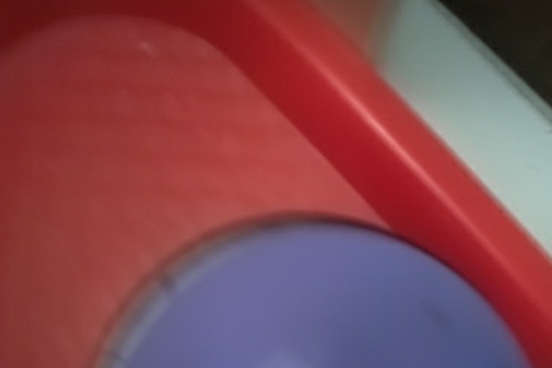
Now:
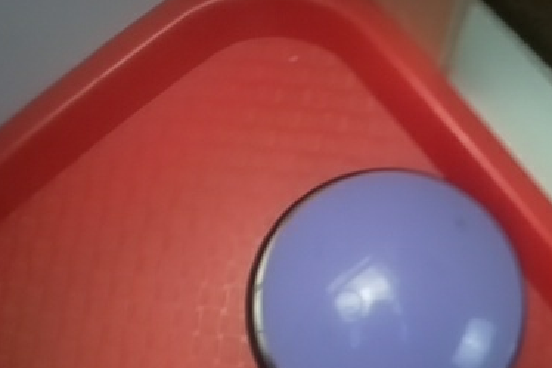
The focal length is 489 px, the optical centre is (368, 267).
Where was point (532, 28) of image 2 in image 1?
[481, 15]
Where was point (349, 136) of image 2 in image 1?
[237, 163]
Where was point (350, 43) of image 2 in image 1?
[233, 23]
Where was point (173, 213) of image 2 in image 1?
out of view
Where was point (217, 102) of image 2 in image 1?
[25, 116]
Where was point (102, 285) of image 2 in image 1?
out of view
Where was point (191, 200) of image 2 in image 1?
out of view
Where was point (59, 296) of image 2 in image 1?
out of view
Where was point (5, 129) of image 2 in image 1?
out of view
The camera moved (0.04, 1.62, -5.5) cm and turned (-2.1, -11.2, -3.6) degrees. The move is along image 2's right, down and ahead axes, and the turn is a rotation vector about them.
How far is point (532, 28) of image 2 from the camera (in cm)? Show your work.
Match in image 1: (481, 15)
Lens distortion: too large to triangulate
Depth by eye ≈ 17.8 cm
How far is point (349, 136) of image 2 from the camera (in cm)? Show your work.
Match in image 1: (237, 163)
Lens distortion: small
With the camera's turn undone = (237, 163) rotated by (2.1, 11.2, 3.6) degrees = (342, 143)
Shift in x = 342 − 349 = -7 px, too small to triangulate
Depth by eye ≈ 16.8 cm
